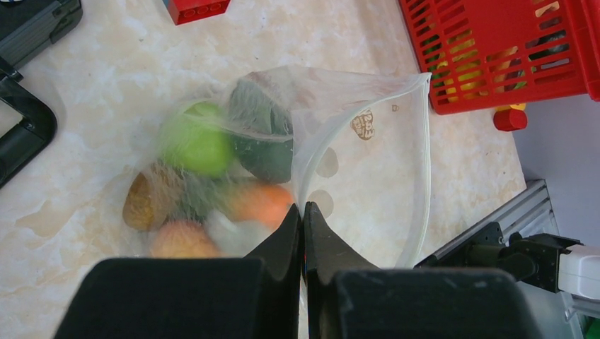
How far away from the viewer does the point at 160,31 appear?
0.337 meters

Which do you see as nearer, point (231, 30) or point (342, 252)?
point (342, 252)

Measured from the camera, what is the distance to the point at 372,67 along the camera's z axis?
47.9 cm

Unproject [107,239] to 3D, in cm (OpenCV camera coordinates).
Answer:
(-19.4, 6.9, 29.9)

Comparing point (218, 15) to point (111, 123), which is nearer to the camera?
point (111, 123)

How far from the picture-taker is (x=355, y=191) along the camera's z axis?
443 millimetres

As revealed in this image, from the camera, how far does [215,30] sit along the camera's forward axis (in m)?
0.366

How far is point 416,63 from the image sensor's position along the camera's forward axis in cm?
52.6

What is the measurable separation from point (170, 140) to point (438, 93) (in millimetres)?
428

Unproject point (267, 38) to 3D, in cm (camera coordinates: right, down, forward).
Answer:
(-5.0, -17.1, 39.8)

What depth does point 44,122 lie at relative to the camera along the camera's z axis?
0.267 metres

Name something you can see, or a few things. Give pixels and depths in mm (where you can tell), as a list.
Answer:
- round green fruit (194,141): 291 mm
- whitish zipper strip (427,155)

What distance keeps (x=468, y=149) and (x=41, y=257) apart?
25.05 inches

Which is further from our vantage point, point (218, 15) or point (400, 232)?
point (400, 232)

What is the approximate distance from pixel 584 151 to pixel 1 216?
0.907 m

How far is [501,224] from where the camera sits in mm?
601

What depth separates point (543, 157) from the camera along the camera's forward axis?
68.0 centimetres

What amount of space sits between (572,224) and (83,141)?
2.979 ft
